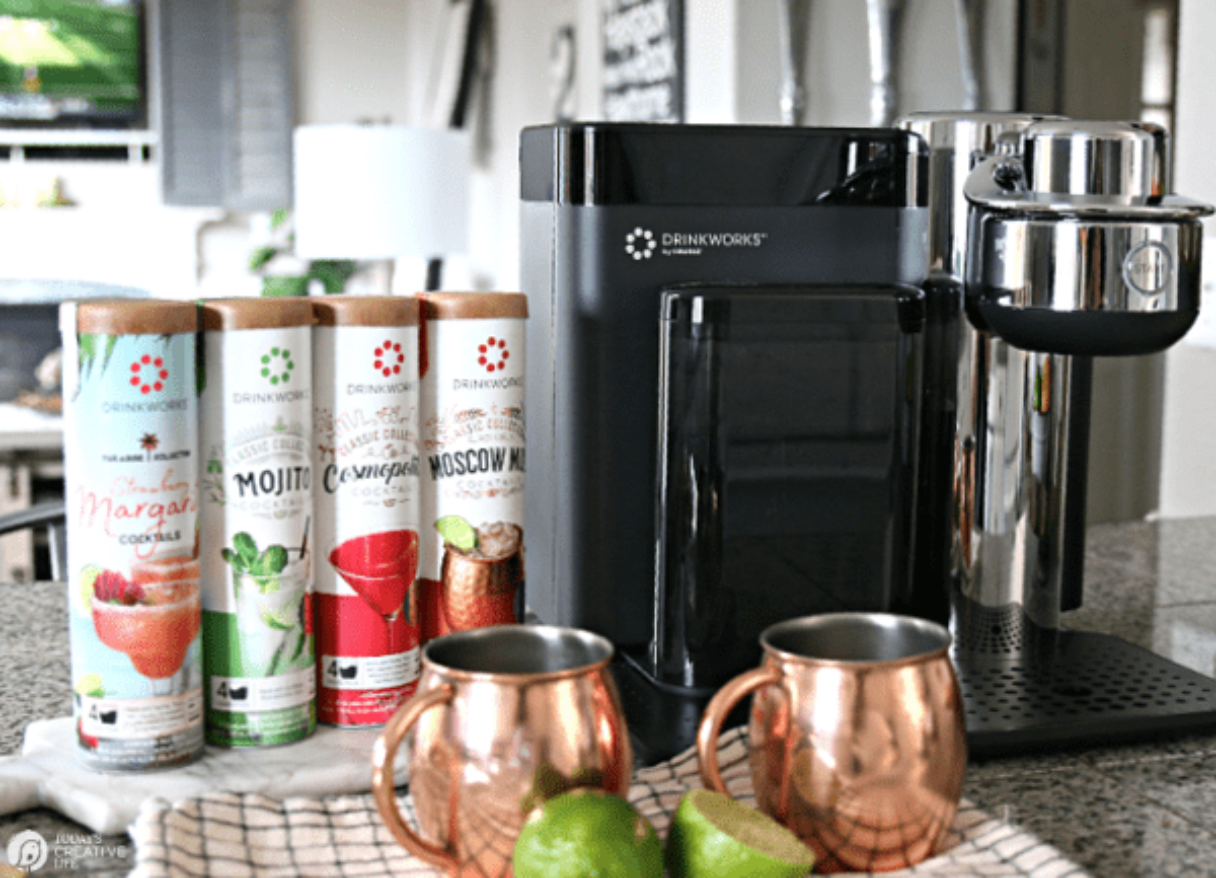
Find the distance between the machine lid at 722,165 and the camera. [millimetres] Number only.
1067
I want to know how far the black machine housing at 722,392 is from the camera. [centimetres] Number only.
101.4
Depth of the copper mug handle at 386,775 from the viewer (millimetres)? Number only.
797
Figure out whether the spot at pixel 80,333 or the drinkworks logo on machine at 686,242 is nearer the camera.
spot at pixel 80,333
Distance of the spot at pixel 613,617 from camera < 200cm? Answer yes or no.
Yes.
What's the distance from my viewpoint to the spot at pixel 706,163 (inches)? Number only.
41.9
